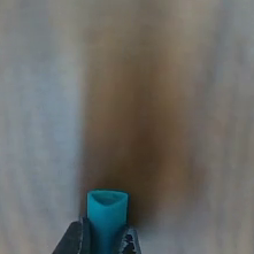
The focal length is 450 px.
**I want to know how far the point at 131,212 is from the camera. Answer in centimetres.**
14.8 cm.

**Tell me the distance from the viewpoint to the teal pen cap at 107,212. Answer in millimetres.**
134 mm.

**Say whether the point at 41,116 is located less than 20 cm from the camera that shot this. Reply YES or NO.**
YES.

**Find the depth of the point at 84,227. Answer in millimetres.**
133 mm.

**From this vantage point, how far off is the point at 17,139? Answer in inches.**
5.6 in.

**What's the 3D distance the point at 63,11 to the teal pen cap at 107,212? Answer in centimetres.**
5.9 cm.

